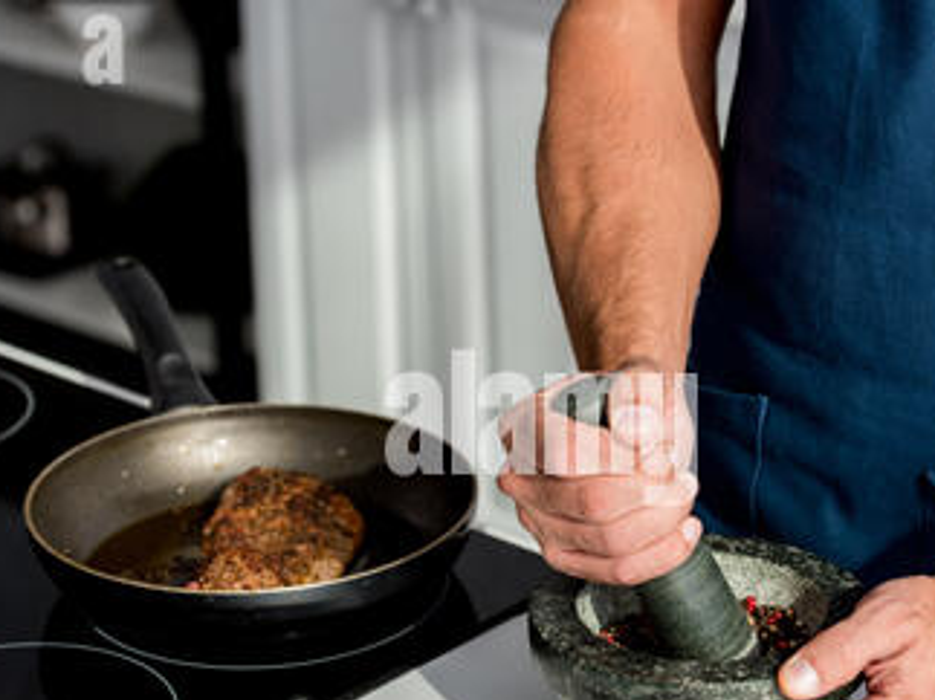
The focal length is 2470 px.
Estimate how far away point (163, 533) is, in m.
1.39
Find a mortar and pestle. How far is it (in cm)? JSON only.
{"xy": [687, 649], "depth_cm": 114.0}
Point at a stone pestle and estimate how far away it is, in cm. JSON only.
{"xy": [687, 585], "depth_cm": 112.4}
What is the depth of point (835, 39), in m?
1.34
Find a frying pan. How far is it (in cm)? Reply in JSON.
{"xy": [215, 461], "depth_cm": 142.9}
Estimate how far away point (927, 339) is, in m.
1.34
